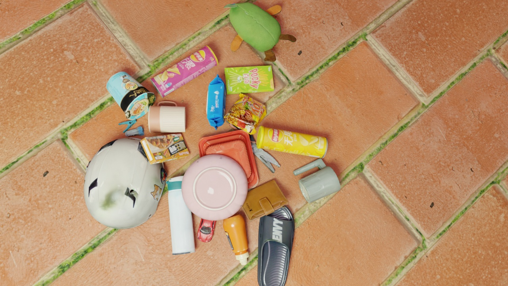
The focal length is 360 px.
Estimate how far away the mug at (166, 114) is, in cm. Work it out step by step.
Edges: (148, 116), (185, 116)
True span across the view ~ 11.5 cm
Span in the image = 185 - 148 = 37 px
Distance from the camera = focal length * true span / span in the image = 360 * 11.5 / 37 = 111.9 cm
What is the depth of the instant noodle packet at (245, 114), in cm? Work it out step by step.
Edges: (232, 105), (260, 121)
True span across the view ~ 10.2 cm
Span in the image = sqrt((260 - 232)**2 + (121 - 105)**2) = 32 px
Distance from the camera = focal length * true span / span in the image = 360 * 10.2 / 32 = 114.7 cm
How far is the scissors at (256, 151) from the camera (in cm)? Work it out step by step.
Edges: (229, 124), (274, 170)
True span across the view ~ 20.5 cm
Span in the image = sqrt((274 - 229)**2 + (170 - 124)**2) = 64 px
Distance from the camera = focal length * true span / span in the image = 360 * 20.5 / 64 = 115.3 cm
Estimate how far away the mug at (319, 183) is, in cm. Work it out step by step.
Edges: (299, 188), (334, 171)
True span across the view ~ 12.0 cm
Span in the image = sqrt((334 - 299)**2 + (188 - 171)**2) = 39 px
Distance from the camera = focal length * true span / span in the image = 360 * 12.0 / 39 = 110.8 cm
